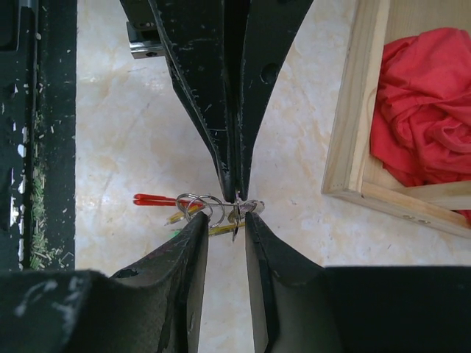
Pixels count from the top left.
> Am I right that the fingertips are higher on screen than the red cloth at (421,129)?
No.
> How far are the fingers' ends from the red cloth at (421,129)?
I estimate 29.0 cm.
